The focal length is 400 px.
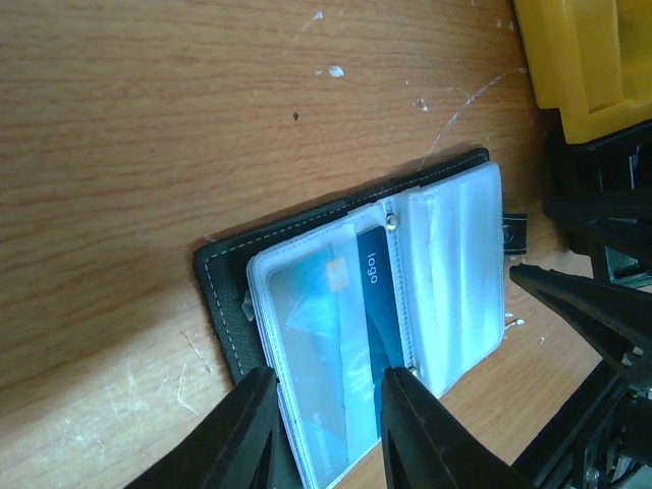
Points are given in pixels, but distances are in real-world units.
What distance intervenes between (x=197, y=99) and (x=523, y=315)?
0.777ft

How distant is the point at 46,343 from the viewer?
0.312 feet

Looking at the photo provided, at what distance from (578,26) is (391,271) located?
145mm

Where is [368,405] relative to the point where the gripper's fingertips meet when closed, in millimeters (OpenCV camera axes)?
(16, 27, 59)

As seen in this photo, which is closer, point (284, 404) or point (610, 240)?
point (284, 404)

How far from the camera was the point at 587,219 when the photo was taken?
21.0 centimetres

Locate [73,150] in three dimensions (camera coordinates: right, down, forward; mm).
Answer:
(-59, -23, 94)

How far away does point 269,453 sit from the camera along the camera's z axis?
89mm

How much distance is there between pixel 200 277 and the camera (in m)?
0.115

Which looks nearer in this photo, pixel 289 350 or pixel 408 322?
pixel 289 350

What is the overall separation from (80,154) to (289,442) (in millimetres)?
108

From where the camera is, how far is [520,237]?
210mm

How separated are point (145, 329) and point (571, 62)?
0.722 ft

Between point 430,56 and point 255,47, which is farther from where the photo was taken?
point 430,56

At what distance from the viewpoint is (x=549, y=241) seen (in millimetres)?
269

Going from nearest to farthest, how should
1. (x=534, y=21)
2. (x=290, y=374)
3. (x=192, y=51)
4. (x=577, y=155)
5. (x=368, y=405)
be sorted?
1. (x=192, y=51)
2. (x=290, y=374)
3. (x=368, y=405)
4. (x=534, y=21)
5. (x=577, y=155)

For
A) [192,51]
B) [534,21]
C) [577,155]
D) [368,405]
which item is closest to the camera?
[192,51]

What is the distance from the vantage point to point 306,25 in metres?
0.129

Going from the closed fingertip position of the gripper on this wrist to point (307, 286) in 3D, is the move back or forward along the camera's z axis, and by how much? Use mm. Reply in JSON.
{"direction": "forward", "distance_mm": 33}

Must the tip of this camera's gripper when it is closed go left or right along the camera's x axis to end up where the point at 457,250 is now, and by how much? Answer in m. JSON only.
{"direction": "right", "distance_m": 0.057}

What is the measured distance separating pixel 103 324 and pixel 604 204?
217 millimetres

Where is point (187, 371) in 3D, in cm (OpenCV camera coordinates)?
(-4.0, 3.8, 11.9)

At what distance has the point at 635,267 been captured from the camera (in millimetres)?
258

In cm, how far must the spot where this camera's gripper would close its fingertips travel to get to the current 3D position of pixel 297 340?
3.5

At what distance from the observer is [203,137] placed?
11.3 centimetres

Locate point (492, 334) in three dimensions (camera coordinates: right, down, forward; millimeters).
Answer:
(87, 46, 204)

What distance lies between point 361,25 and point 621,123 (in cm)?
14.6
